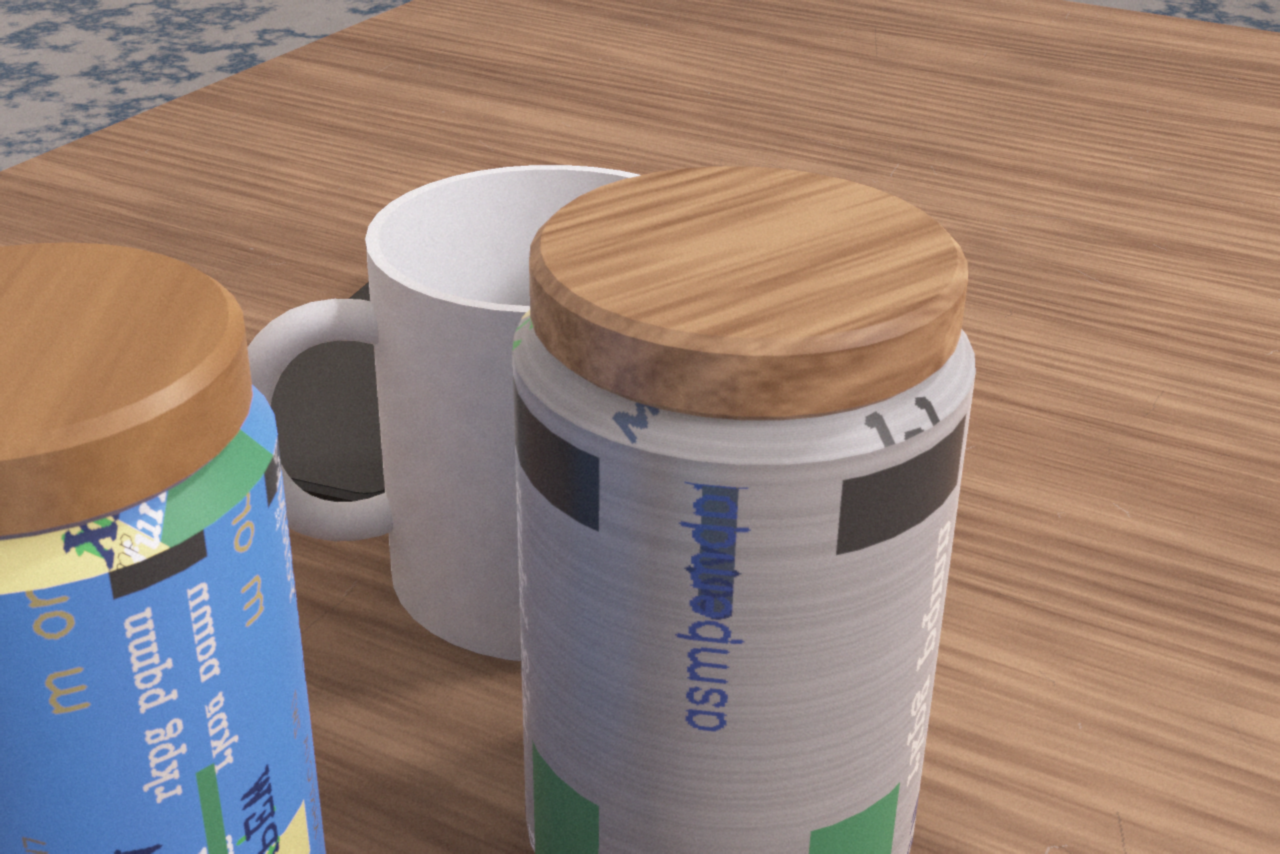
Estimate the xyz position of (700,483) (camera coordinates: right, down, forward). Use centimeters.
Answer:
(1.0, 0.9, 26.4)

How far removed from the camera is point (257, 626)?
0.787 ft

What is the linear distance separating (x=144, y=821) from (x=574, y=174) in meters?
0.236

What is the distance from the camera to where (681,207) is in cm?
30.0

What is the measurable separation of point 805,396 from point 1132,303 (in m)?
0.361

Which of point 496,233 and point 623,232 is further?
point 496,233

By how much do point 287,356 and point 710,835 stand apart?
156 mm

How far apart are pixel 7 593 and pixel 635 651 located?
0.368ft

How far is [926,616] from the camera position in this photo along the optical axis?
299 mm

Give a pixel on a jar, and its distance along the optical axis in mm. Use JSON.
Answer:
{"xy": [735, 512], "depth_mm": 266}

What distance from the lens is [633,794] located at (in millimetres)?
303

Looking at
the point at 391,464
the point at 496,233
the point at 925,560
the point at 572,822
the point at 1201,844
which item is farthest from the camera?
the point at 496,233

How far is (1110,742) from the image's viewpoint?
1.256 feet

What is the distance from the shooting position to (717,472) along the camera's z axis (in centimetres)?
26.2

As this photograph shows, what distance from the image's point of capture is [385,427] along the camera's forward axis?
40.1cm

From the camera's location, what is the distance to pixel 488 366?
36.5 cm

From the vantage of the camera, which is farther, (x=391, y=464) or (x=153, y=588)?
(x=391, y=464)

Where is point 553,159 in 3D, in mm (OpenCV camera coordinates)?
(-37, -114, 699)
